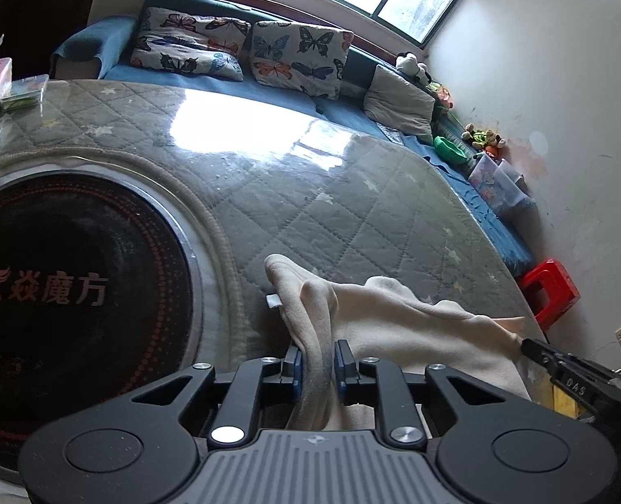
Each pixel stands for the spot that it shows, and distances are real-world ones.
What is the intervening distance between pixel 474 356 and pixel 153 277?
25.6 cm

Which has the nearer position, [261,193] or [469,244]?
[261,193]

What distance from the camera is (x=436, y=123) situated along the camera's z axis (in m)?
2.218

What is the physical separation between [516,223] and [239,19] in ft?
7.341

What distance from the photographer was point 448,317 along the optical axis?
0.227 m

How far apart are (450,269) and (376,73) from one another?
6.570 feet

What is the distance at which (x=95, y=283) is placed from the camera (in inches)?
6.34

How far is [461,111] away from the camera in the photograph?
7.332 ft

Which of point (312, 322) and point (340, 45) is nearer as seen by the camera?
point (312, 322)

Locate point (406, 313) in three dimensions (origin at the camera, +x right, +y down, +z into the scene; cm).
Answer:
(7.1, 4.5, 21.6)

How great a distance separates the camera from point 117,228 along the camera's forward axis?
0.637ft

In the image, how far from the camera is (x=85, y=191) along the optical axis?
0.653 ft

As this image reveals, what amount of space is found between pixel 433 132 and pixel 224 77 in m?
1.710

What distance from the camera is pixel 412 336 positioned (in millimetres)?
209

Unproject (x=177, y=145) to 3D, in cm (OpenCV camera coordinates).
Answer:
(-13.7, -11.3, 28.4)

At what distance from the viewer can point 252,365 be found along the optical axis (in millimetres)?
98

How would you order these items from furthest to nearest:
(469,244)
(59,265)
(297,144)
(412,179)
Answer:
(412,179), (469,244), (297,144), (59,265)

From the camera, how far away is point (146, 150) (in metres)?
0.257

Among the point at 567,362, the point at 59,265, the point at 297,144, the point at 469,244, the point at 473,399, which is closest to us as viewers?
the point at 473,399

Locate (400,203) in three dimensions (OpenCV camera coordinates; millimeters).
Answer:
(123, -67, 406)

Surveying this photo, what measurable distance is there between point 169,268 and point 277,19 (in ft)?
6.346

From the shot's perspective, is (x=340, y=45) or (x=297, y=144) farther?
(x=340, y=45)

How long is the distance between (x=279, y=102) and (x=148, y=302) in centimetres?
142.9
